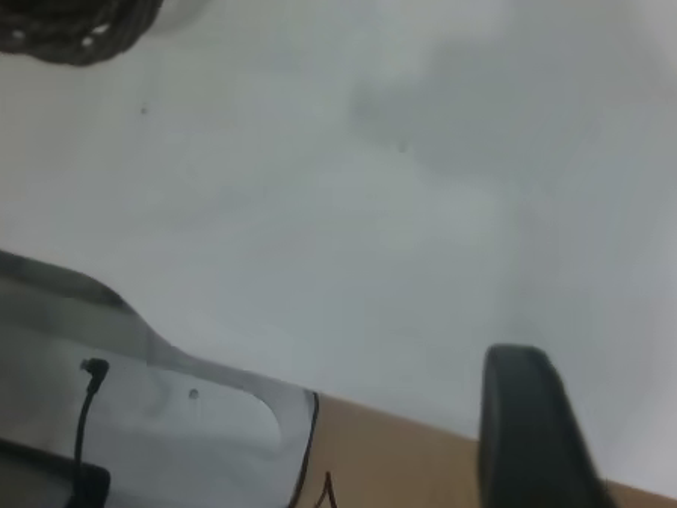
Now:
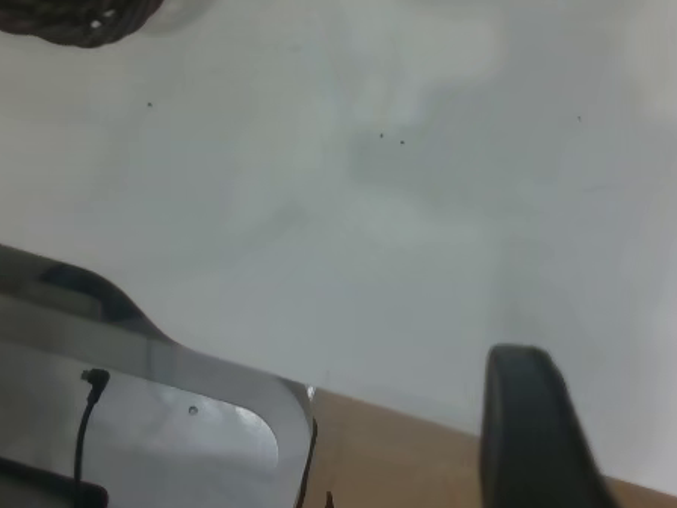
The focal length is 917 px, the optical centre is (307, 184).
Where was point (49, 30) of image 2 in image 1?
[40, 49]
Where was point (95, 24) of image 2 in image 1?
[87, 42]
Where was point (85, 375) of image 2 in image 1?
[85, 365]
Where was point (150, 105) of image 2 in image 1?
[145, 110]
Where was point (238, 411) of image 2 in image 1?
[238, 394]
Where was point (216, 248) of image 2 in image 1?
[214, 254]
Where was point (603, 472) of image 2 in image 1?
[602, 476]
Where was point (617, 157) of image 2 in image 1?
[620, 164]
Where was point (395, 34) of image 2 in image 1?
[394, 38]
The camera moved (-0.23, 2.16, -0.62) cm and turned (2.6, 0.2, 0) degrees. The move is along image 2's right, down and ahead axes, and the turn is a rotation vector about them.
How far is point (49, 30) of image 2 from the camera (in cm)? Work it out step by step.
In image 1: (40, 49)
Lens distortion: small
Corrected for the turn = (40, 49) rotated by (-2.6, -0.2, 0) degrees = (38, 91)
Parallax in y = 91 - 30 = 61 px
Pixels from centre = 91 - 184 = -93 px
Depth = (focal length * move down - pixels from centre * move ahead) / parallax = (917 * 2.16 - (-93) * (-0.62)) / 61 = (1980.72 - 57.66) / 61 = 1923.06 / 61 = 31.5 cm
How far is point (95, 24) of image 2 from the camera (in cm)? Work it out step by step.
In image 1: (87, 42)
Lens distortion: small
Corrected for the turn = (87, 42) rotated by (-2.6, -0.2, 0) degrees = (85, 84)
Parallax in y = 84 - 24 = 60 px
Pixels from centre = 84 - 184 = -100 px
Depth = (focal length * move down - pixels from centre * move ahead) / parallax = (917 * 2.16 - (-100) * (-0.62)) / 60 = (1980.72 - 62) / 60 = 1918.72 / 60 = 32.0 cm
